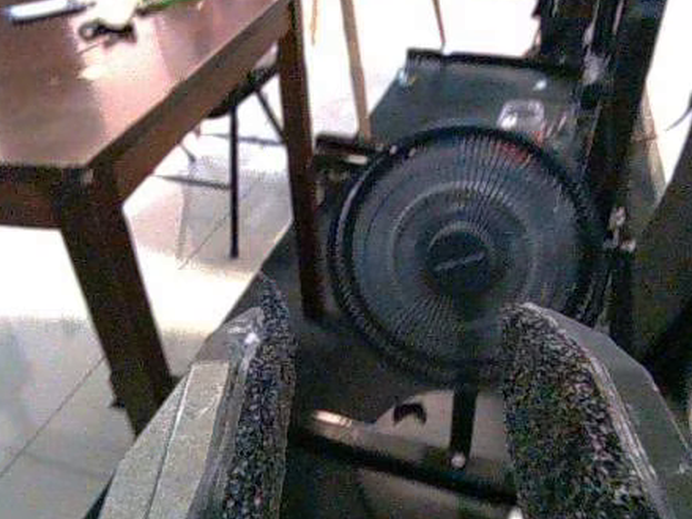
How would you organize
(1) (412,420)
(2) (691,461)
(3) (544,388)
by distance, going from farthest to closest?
(1) (412,420)
(3) (544,388)
(2) (691,461)

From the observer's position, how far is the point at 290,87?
100.6 cm

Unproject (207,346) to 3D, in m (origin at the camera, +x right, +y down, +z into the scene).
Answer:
(-0.018, 0.011, 0.085)

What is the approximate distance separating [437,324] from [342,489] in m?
0.363

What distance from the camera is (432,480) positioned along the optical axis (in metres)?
0.887

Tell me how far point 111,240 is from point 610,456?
0.534m

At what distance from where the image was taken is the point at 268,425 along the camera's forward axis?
0.279 feet

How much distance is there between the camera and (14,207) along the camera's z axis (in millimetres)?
539

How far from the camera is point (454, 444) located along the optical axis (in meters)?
0.924

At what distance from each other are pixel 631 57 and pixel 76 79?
0.692 metres

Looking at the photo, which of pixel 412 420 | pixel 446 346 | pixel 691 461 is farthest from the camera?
pixel 412 420

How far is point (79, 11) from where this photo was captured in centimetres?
87.1

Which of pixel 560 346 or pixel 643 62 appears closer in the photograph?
pixel 560 346

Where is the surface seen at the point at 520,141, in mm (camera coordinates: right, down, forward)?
(194, -131, 709)

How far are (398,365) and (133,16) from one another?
1.875 feet

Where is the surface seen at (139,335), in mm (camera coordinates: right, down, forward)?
(-196, 72, 611)

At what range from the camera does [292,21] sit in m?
0.941

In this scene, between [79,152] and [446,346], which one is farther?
[446,346]

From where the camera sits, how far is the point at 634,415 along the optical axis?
0.074 metres

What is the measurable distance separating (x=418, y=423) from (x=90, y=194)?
0.676 metres

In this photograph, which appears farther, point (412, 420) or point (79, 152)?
point (412, 420)

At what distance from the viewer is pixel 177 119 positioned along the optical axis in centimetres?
64.6

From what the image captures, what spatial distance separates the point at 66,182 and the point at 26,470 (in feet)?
2.427
